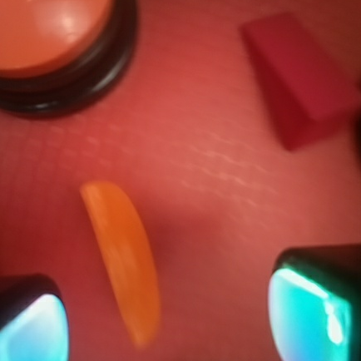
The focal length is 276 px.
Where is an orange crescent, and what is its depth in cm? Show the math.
Pixel: (123, 260)
Edge pixels: (106, 268), (152, 252)
Size in pixels = sqrt((152 - 106)**2 + (268 - 252)**2) = 49 px
True size ~ 1.9 cm
Depth = focal length * true size / size in pixels = 276 * 1.9 / 49 = 10.7 cm
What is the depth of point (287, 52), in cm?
12.1
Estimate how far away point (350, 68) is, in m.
0.137
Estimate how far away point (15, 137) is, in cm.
12.0
